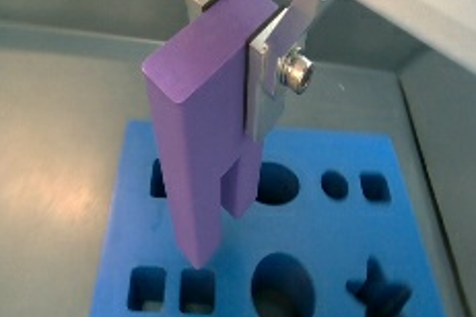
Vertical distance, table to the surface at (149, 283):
1.3 inches
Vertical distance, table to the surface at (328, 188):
1.4 inches
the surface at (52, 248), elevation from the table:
0.0 inches
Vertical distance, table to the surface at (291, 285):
1.0 inches
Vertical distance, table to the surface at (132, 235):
2.0 inches
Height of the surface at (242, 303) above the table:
2.0 inches
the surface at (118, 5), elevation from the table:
1.2 inches
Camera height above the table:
10.0 inches
